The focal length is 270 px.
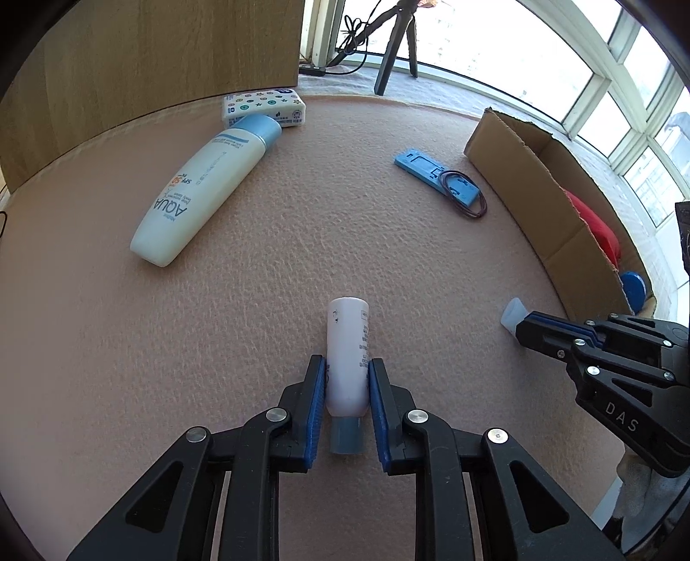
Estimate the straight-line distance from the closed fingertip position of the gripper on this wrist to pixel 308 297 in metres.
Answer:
0.039

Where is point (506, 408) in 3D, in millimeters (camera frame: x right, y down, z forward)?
(97, 69, 129)

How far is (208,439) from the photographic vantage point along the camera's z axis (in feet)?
0.209

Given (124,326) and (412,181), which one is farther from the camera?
(412,181)

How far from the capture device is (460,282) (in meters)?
0.162

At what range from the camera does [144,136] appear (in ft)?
0.617

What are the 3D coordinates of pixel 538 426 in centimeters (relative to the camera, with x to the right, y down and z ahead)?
(12.8, 8.7, 12.5)

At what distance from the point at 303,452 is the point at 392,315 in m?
0.092

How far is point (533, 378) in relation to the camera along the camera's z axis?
14.0cm

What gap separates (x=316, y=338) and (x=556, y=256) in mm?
202

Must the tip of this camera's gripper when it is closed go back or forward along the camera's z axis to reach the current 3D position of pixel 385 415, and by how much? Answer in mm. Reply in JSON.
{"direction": "back", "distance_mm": 48}

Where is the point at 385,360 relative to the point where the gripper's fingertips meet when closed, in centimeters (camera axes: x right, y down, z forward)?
(2.1, -0.1, 0.1)

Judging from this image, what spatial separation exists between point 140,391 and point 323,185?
17.6 cm

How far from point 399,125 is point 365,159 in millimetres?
94

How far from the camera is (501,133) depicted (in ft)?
0.587

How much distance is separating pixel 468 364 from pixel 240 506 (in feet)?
0.443

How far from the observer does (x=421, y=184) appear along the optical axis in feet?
0.655

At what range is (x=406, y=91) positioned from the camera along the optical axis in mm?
318

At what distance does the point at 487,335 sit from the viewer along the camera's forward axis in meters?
0.148

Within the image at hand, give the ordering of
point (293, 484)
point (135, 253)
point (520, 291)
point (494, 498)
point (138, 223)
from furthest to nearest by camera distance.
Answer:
point (520, 291) → point (138, 223) → point (135, 253) → point (293, 484) → point (494, 498)

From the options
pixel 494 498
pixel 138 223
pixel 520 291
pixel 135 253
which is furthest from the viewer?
pixel 520 291

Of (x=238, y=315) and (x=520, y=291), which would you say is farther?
(x=520, y=291)

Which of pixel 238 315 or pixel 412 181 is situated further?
pixel 412 181

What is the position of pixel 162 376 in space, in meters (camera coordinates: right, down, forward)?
(-0.094, 0.042, 0.107)

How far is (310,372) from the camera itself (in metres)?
0.105

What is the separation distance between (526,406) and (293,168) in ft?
0.775

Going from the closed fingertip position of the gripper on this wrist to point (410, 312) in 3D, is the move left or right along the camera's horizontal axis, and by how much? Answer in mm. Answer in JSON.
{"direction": "right", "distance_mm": 37}
